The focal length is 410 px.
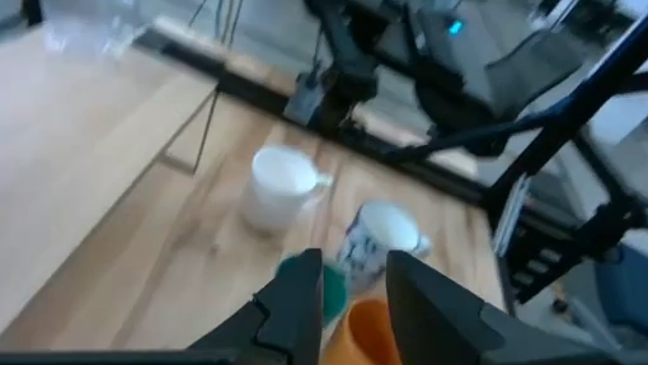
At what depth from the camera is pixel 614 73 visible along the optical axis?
1.886 feet

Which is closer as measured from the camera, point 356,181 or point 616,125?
point 356,181

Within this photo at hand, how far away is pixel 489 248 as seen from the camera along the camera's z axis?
2.590ft

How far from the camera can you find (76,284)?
44.0cm

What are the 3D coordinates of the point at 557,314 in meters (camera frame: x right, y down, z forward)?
(0.891, 0.506, 1.558)

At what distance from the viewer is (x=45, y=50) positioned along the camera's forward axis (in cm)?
46.4

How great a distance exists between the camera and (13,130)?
0.370 m

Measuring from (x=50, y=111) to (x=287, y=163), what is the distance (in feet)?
0.947

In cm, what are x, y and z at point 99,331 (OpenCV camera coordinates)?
(-23.1, 15.3, 41.3)

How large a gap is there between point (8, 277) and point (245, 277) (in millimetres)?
283

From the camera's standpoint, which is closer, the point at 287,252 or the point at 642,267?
the point at 287,252

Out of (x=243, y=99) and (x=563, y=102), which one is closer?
(x=563, y=102)

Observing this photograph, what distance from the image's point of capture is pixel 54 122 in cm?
39.5

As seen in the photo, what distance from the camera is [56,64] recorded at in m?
0.457

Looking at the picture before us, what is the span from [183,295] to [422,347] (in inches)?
17.74

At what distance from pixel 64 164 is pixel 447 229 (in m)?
0.636

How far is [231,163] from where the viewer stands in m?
0.687
